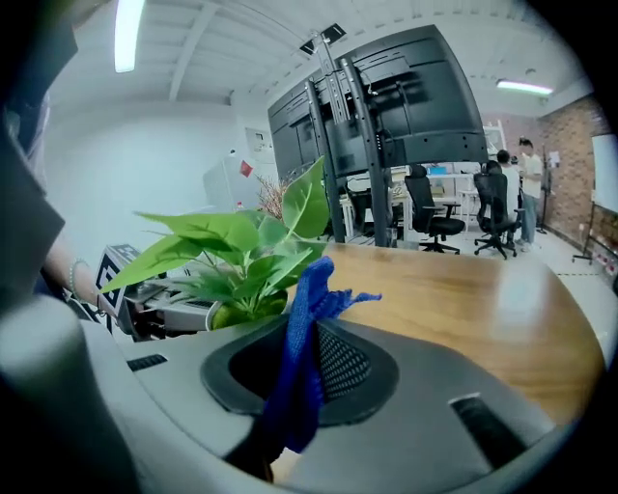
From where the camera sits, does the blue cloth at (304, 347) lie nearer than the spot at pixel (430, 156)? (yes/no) Yes
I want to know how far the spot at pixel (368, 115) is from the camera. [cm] 41.3 centimeters from the camera.
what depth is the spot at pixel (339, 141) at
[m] Its depth is about 0.603 meters.
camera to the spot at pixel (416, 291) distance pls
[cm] Its depth is about 21.0 centimeters.
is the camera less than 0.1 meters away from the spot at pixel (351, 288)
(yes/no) No
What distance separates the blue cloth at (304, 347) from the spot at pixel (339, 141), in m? Straight line: 0.782 meters.
